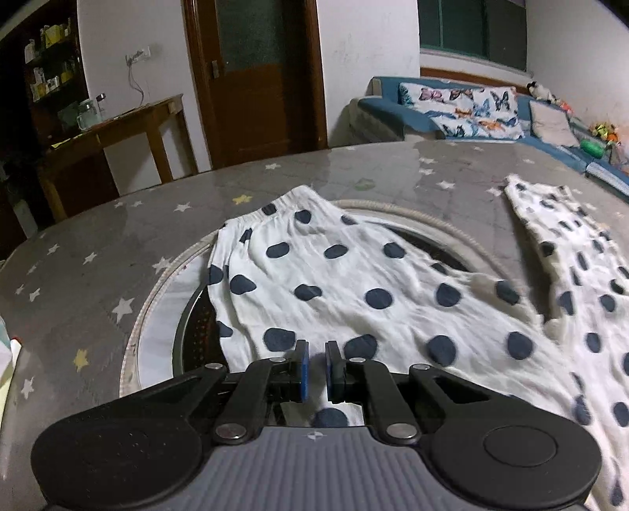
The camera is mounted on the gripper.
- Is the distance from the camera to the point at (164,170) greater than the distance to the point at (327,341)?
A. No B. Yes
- B.
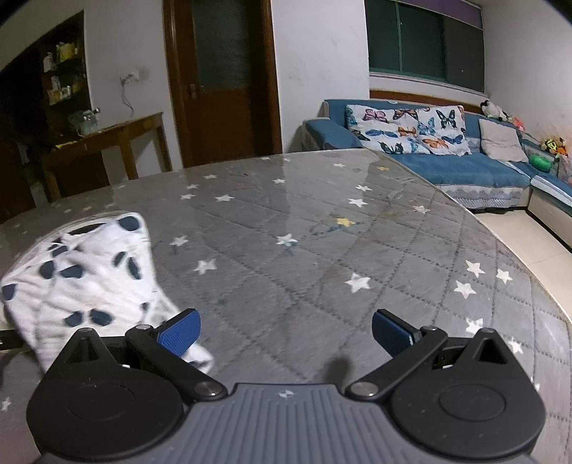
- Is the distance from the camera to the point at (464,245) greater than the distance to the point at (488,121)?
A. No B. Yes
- A.
